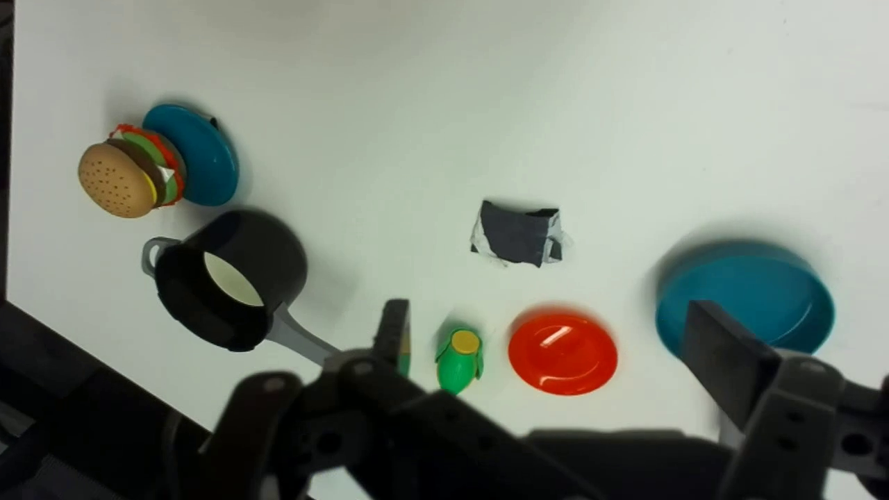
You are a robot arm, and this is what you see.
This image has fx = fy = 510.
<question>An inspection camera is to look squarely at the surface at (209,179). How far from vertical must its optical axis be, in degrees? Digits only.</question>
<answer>2</answer>
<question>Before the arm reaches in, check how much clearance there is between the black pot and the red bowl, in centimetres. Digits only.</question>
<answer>15.4</answer>
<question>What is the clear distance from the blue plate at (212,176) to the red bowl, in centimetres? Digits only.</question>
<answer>28.2</answer>
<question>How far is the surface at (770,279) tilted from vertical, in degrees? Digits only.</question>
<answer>83</answer>
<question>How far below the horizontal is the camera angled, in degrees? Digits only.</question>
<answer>53</answer>
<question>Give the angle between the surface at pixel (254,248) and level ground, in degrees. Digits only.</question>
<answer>87</answer>
